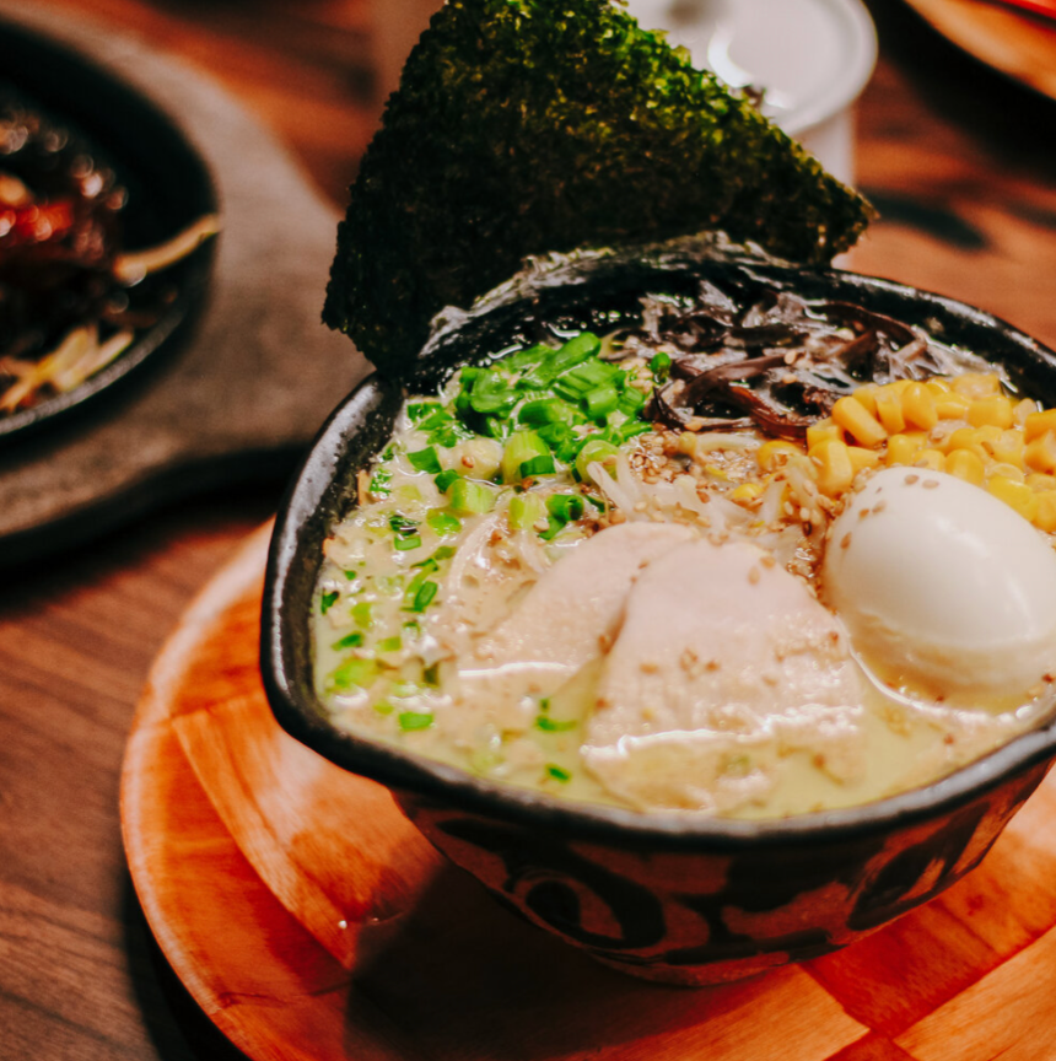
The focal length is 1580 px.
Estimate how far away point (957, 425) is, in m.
0.379
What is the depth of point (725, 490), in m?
0.381
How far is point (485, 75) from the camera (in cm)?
39.3
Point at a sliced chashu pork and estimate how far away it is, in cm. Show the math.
Location: (721, 683)
Opposite edges: (598, 776), (824, 609)
Size in the image = sqrt((824 - 598)^2 + (776 - 609)^2) = 281 px
Actual size: about 5.8 cm
Depth = focal length * actual size / size in the image = 1580 * 5.8 / 281 = 32.6 cm
